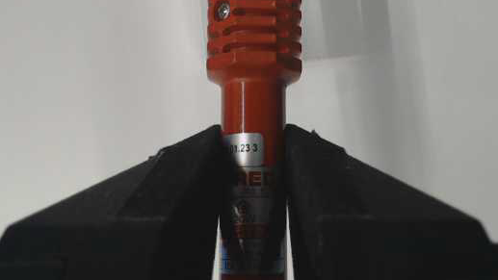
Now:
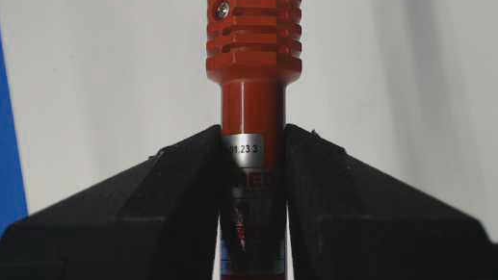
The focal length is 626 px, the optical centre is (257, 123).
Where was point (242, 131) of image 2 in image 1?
moved
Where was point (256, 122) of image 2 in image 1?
moved
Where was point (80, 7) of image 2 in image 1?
[78, 148]
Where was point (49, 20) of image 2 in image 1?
[43, 163]
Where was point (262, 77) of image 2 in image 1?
moved
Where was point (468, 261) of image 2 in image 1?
on the gripper
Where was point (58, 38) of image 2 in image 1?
[53, 185]
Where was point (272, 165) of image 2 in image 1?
moved
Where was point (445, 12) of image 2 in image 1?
[495, 160]
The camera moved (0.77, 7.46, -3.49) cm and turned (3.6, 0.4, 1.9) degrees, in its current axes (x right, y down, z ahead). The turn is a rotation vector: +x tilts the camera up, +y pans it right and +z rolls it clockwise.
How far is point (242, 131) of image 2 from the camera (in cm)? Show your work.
Match in image 1: it moved, so can't triangulate
Depth by eye: about 15.1 cm
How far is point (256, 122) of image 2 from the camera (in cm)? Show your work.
Match in image 1: it moved, so can't triangulate
Depth by eye: about 15.1 cm
